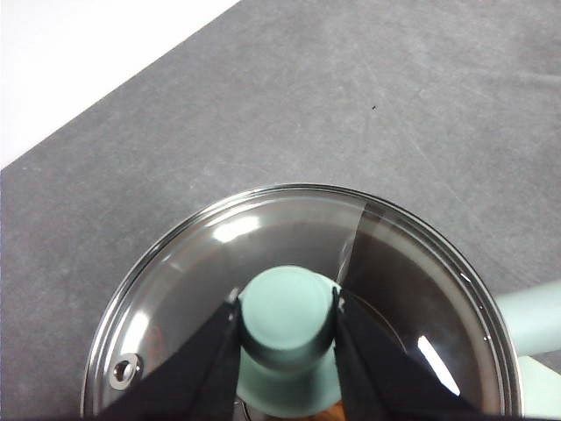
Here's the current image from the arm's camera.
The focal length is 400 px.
1. What's the distance to point column 345, row 383 from the camera position? In centimetres, please.
Approximately 9.3 cm.
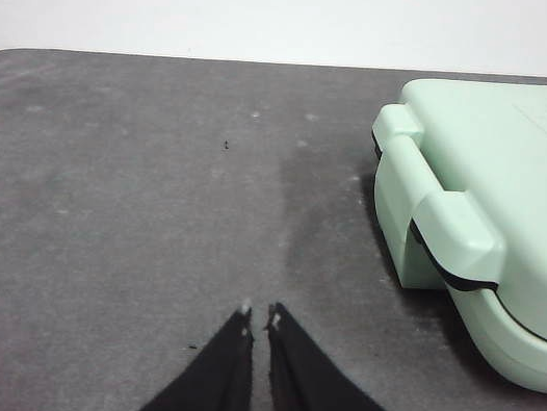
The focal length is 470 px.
2. What's the distance to point column 56, row 150 from the camera position? In centimetres, please.
Approximately 43.1 cm.
